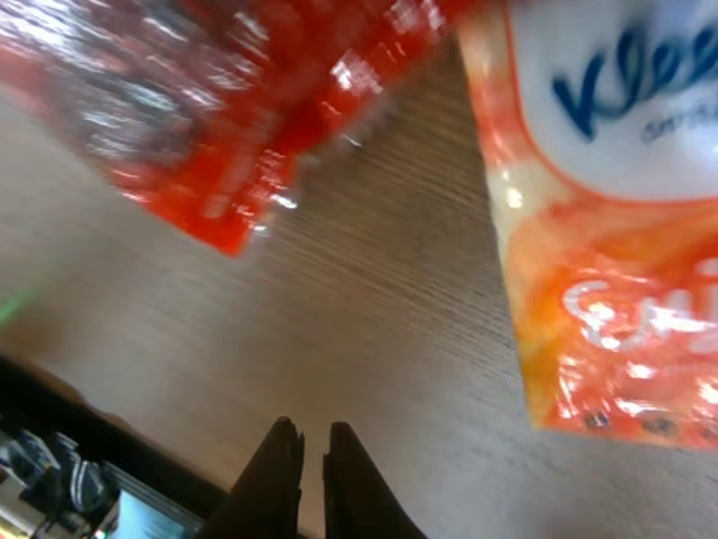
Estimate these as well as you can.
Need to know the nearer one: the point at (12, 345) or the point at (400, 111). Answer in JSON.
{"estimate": "point at (400, 111)"}
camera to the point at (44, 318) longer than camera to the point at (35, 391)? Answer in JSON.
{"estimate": false}
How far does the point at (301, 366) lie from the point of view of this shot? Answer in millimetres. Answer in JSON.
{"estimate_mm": 167}
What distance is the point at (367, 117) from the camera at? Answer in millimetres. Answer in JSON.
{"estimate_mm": 96}
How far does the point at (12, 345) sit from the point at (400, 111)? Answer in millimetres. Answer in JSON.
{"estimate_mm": 319}
